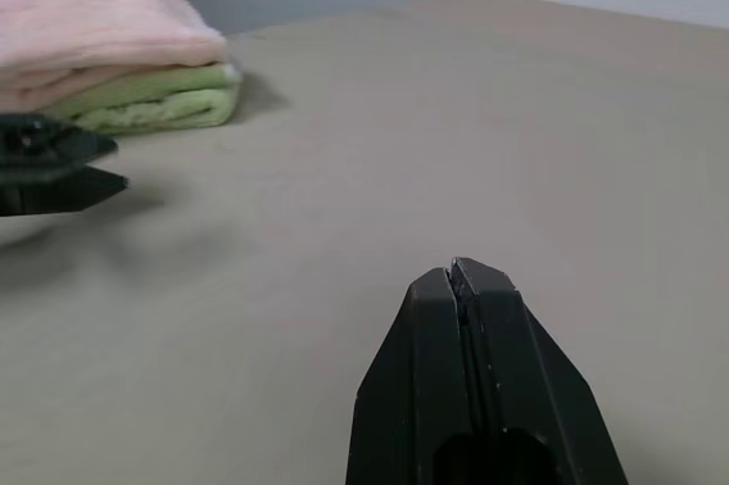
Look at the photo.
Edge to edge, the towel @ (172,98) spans 4.3 centimeters.
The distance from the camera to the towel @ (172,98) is 38.7 centimeters.
